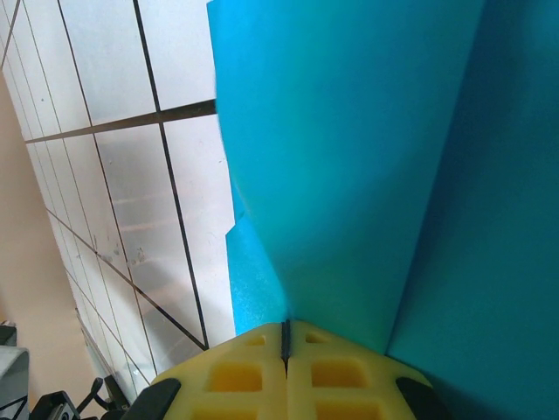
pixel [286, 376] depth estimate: 6.4 centimetres
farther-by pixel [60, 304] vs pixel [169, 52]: 48.9 centimetres
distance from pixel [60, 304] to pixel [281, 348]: 65.7 centimetres
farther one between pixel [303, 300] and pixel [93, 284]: pixel [93, 284]
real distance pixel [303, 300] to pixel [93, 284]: 35.2 centimetres
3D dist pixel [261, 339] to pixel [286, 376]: 1.7 centimetres
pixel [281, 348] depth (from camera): 7.4 centimetres
